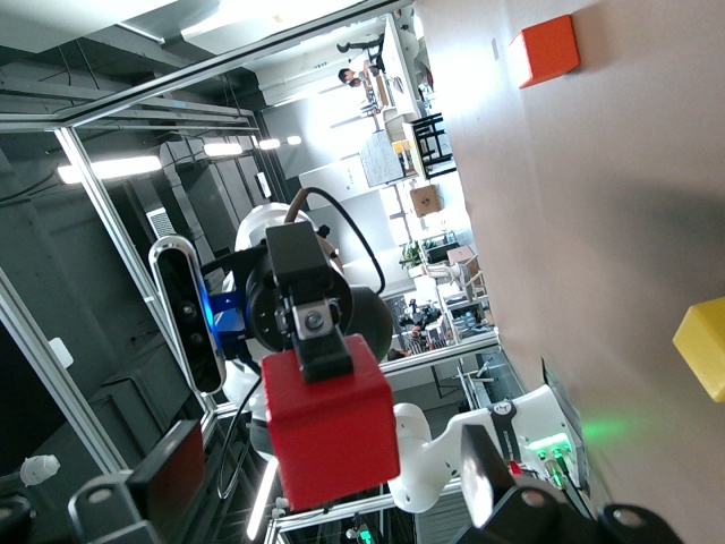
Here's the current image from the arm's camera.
Which is nearer to the camera, would you say: the spot at [367, 338] or the spot at [210, 343]?
Answer:
The spot at [210, 343].
From where this photo was taken, how far away is the spot at [258, 349]?
Answer:
347 millimeters.
What is the Euclidean distance between the spot at [210, 343] and the spot at [258, 349]?
Answer:
42 millimeters.
Compared with the spot at [705, 150], is the spot at [544, 268] closer to the camera? Reply YES or NO.
Answer:
NO.
depth of the spot at [540, 210]
Answer:
691 millimeters.
